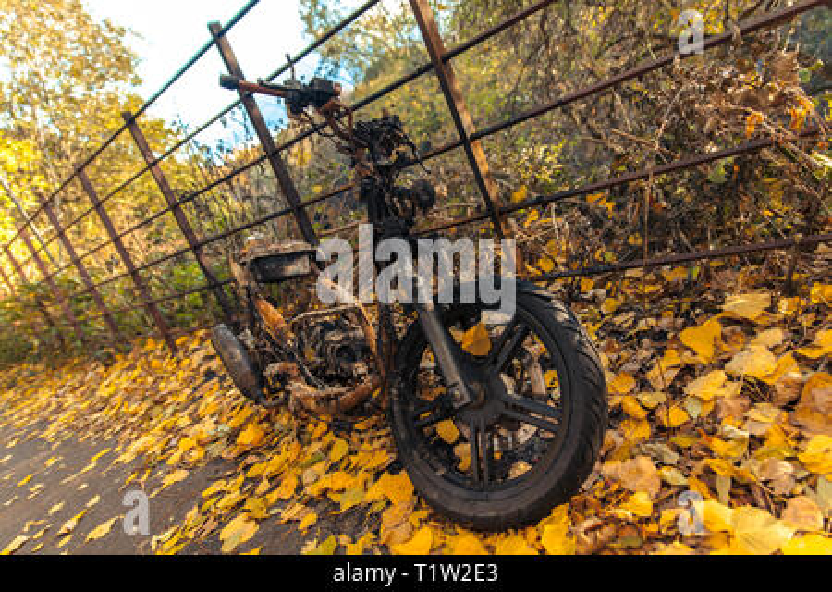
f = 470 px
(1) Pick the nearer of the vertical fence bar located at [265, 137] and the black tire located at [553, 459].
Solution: The black tire, it seems.
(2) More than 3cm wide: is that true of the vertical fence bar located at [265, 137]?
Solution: yes
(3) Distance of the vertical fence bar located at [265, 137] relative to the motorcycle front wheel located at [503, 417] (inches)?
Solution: Around 59.6in, point to point.
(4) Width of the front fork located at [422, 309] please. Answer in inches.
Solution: Around 5.7in across.
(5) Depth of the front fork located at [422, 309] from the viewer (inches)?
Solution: 45.6in, roughly.
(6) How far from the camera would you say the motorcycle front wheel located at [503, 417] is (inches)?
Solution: About 44.8in.
